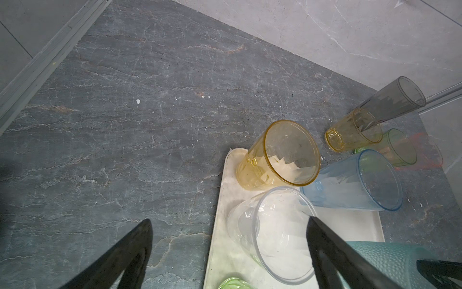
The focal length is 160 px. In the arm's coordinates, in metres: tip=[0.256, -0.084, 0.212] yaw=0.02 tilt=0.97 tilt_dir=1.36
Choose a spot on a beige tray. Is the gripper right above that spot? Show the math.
Beige tray: at (356, 225)
Where the gripper would land: (193, 227)
Offset right in the image: about 0.358 m
Offset up in the image: about 0.000 m
Image right, in the arm's axes = (cos(yaw), sin(yaw)) = (cos(0.02), sin(0.02)) = (1.000, 0.020)
Image up, in the arm's axes = (-sin(yaw), cos(yaw)) = (-0.020, 1.000)
Move = offset right * image right + offset up * image up = 0.358 * (1.000, 0.020) + 0.000 * (-0.020, 1.000) = (0.358, 0.007) m
Target = tip + move = (0.256, -0.084) + (0.358, 0.007) = (0.614, -0.077) m
Length of the move = sqrt(0.358^2 + 0.007^2) = 0.358 m
Lined up (within 0.02 m)? 0.358 >= 0.02, so no
